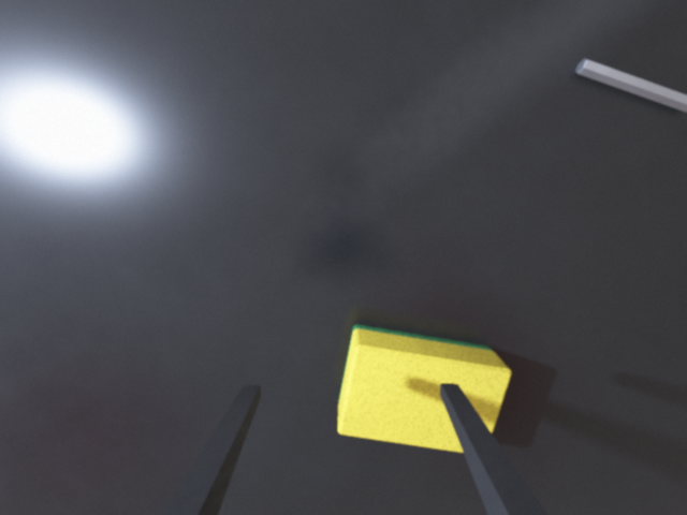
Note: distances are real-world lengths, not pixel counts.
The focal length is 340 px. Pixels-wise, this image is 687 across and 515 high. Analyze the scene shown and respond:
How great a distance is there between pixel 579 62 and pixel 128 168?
280 mm

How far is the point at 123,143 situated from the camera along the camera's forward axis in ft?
0.677

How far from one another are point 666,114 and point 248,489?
1.272 ft

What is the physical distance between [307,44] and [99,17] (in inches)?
4.69

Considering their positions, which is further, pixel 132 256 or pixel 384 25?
pixel 132 256

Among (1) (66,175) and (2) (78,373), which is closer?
(1) (66,175)

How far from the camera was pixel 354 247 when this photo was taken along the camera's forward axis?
22.1 centimetres

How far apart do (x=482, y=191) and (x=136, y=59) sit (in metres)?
0.223

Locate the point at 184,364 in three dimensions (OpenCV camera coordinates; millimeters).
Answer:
(-114, 77, 240)

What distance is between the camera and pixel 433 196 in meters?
0.214

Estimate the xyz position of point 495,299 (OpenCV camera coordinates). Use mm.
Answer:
(104, 29, 230)

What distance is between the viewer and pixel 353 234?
0.219 metres

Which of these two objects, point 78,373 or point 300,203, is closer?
point 300,203

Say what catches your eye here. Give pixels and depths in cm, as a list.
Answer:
- sponge (410, 386): 20.8 cm

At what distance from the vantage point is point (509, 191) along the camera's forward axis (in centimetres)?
21.3

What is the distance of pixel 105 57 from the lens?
0.642ft

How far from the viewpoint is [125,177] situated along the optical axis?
21.1 cm

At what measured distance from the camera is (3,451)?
0.257 metres
